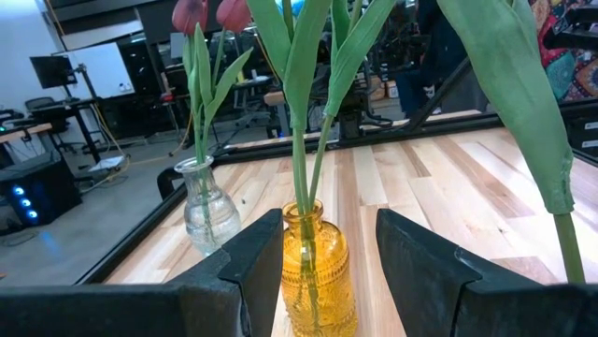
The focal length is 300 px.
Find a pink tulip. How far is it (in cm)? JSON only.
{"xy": [185, 18], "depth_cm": 33.9}
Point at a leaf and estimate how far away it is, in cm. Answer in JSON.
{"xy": [353, 50], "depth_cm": 17.7}
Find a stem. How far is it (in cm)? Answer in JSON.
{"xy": [565, 229], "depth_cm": 10.4}
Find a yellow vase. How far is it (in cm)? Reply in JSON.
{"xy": [319, 298], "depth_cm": 23.9}
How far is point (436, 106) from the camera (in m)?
0.696
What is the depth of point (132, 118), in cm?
496.3
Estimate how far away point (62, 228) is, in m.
2.692
